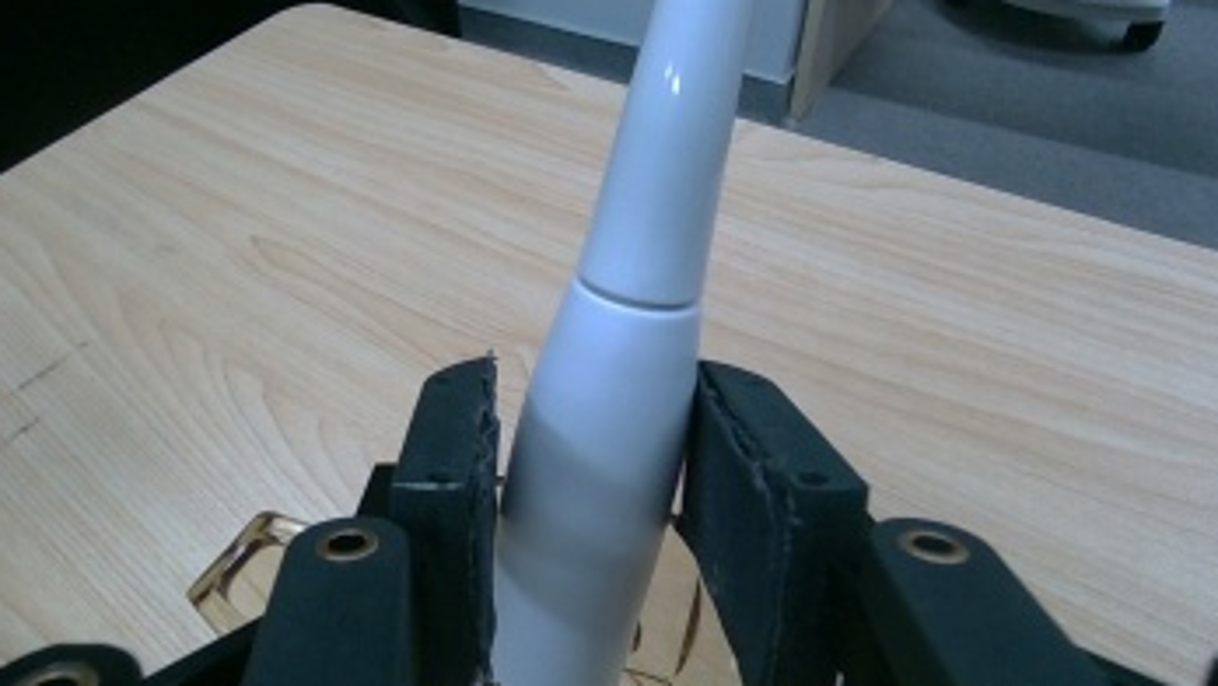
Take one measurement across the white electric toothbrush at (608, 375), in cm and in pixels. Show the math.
True size ≈ 1.9 cm
Endpoints: (536, 361), (691, 392)
Size in the image = √((691 − 536)² + (392 − 361)²) = 158 px
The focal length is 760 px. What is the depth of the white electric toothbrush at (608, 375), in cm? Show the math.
Depth = focal length × true size / size in the image = 760 × 1.9 / 158 = 9.1 cm
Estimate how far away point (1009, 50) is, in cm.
144.7
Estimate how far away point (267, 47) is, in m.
0.448
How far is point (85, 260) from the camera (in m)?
0.335
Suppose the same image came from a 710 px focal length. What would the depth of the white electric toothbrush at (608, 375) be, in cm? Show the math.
Depth = focal length × true size / size in the image = 710 × 1.9 / 158 = 8.5 cm
